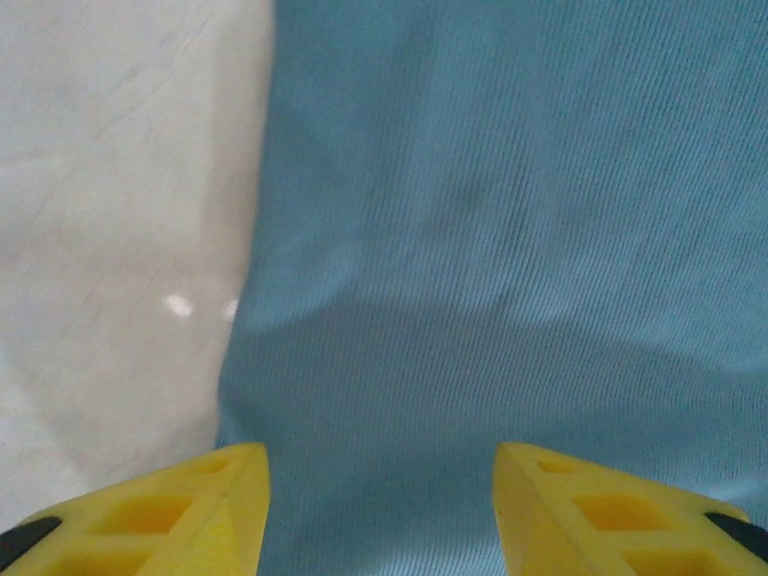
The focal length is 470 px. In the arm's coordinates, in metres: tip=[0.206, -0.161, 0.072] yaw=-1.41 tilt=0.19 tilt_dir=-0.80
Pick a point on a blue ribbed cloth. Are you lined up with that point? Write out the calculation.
Blue ribbed cloth: pixel (510, 243)
Going straight down, the gripper lands at: (351, 344)
Error right in the image ≈ 0.047 m
Error up in the image ≈ 0.030 m
Image right, in the arm's axes = (cos(yaw), sin(yaw)) = (cos(-1.41), sin(-1.41)) = (0.160, -0.987)
Image up, in the arm's axes = (-sin(yaw), cos(yaw)) = (0.987, 0.160)
Move = error right × image right + error up × image up = 0.047 × (0.160, -0.987) + 0.030 × (0.987, 0.160) = (0.037, -0.042) m
Goal = tip + move = (0.206, -0.161) + (0.037, -0.042) = (0.243, -0.203) m
Length of the move = √(0.037² + (-0.042)²) = 0.056 m
Lined up (within 0.02 m)? 0.056 ≥ 0.02, so no
